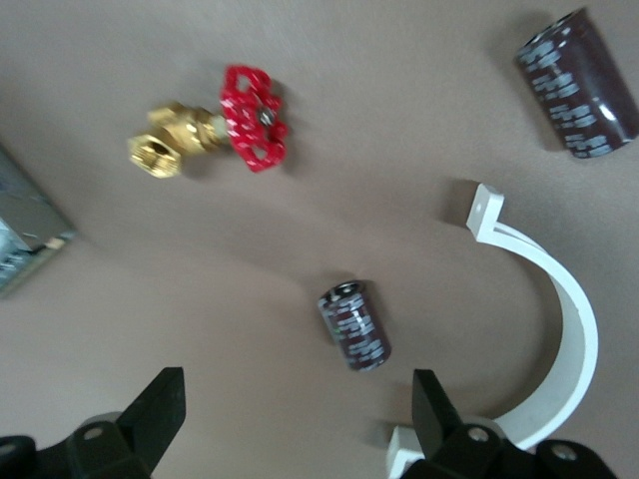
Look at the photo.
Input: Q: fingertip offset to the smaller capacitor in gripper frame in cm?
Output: Right: 2.9 centimetres, up: 1.0 centimetres, forward: 5.9 centimetres.
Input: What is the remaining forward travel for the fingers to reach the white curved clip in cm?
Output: 5.3 centimetres.
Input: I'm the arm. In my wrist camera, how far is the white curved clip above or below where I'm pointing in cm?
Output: Up: 0.3 centimetres.
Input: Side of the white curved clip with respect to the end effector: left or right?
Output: Right.
